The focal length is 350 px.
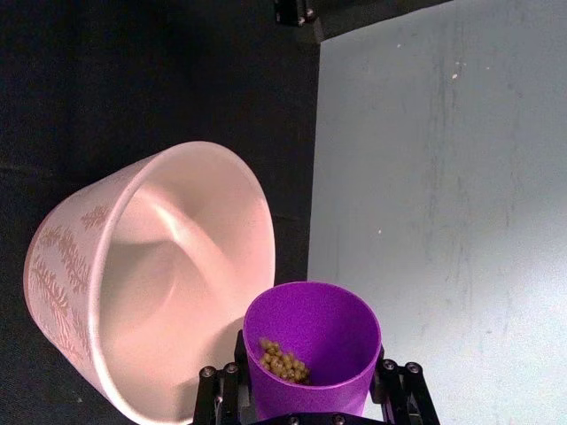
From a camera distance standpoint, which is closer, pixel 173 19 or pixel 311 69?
pixel 173 19

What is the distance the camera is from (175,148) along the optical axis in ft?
0.500

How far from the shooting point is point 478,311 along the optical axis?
640 mm

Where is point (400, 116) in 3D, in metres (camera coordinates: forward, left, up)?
(0.733, -0.249, 0.204)

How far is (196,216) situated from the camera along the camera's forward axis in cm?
23.4

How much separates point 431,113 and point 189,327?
665 millimetres

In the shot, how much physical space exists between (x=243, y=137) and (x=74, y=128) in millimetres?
170

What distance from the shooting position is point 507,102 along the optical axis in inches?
25.71

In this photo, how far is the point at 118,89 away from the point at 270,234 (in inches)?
5.16

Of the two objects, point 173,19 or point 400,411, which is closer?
point 400,411

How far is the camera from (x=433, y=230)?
68.6cm

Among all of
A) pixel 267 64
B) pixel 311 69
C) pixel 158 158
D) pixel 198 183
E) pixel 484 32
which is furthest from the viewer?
pixel 484 32

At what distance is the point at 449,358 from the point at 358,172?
40.8 cm

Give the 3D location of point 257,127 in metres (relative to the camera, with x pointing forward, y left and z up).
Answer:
(0.362, 0.026, 0.088)

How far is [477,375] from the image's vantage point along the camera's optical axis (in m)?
0.632

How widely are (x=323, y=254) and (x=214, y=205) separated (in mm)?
577

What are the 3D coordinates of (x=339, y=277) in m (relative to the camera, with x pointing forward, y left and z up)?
(0.759, -0.124, -0.141)

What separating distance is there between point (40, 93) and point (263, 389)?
0.575 feet

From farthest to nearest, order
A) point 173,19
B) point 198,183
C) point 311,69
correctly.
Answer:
1. point 311,69
2. point 173,19
3. point 198,183

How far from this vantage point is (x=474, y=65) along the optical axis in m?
0.683

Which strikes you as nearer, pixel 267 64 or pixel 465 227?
pixel 267 64

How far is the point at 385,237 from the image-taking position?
28.50 inches

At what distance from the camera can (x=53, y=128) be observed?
0.179 meters
